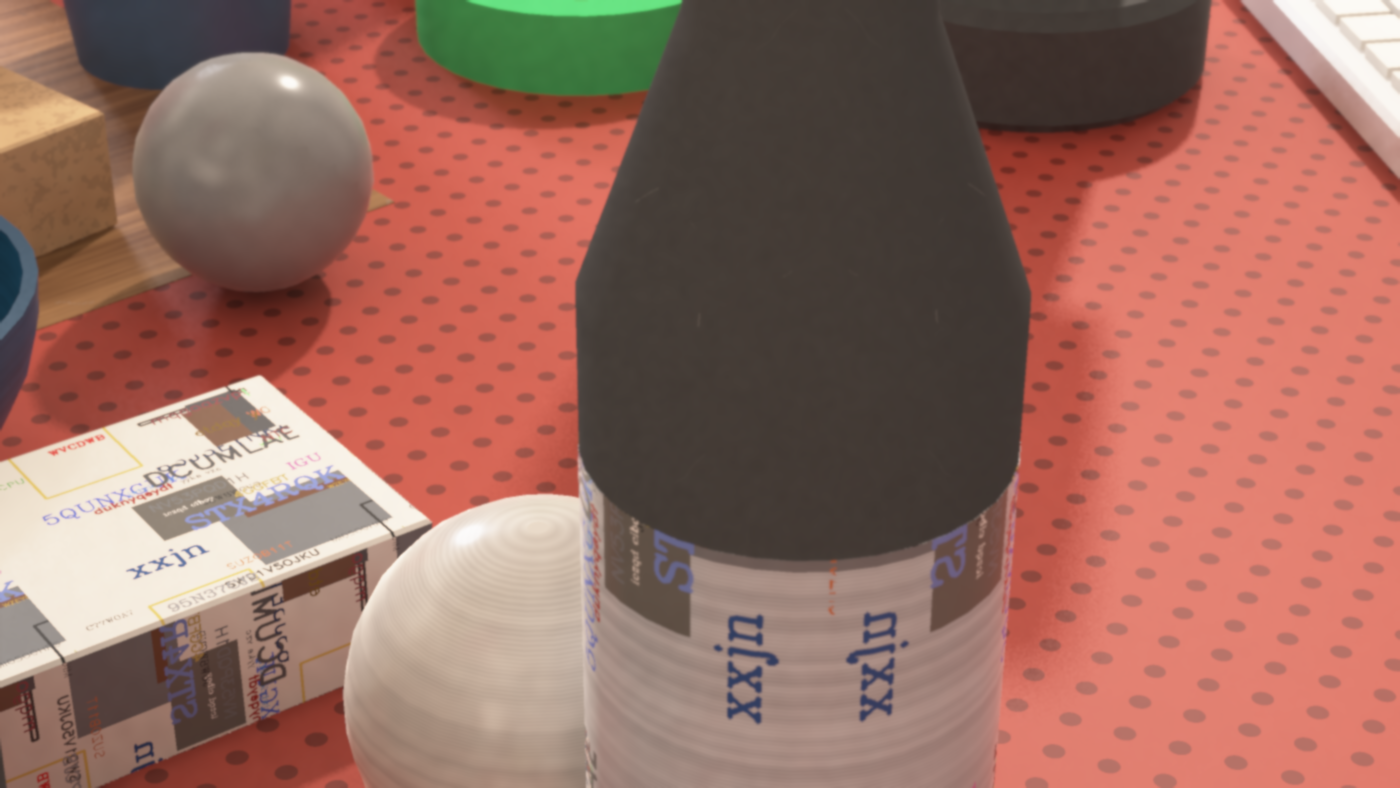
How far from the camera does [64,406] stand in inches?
22.90

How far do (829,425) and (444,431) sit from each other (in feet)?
0.87

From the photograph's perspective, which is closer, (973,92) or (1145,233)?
(1145,233)

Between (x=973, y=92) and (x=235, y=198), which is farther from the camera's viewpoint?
(x=973, y=92)

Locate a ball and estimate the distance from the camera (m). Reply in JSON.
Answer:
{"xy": [252, 172], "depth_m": 0.591}

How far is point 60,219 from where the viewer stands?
2.108 feet

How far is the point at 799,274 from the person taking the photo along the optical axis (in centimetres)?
31.2

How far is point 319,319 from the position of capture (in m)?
0.62

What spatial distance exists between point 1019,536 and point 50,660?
20.0cm

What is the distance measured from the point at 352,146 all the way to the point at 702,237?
0.31m

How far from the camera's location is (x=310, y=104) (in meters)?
0.60

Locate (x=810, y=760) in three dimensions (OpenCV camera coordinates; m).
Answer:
(0.015, 0.049, 0.343)

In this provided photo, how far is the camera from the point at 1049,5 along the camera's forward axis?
2.277ft

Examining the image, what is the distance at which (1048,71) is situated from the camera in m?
0.69

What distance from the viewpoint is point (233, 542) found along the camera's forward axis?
481 mm

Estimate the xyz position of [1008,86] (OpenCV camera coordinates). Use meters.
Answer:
(0.083, -0.083, 0.697)

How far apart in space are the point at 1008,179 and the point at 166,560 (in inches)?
11.29
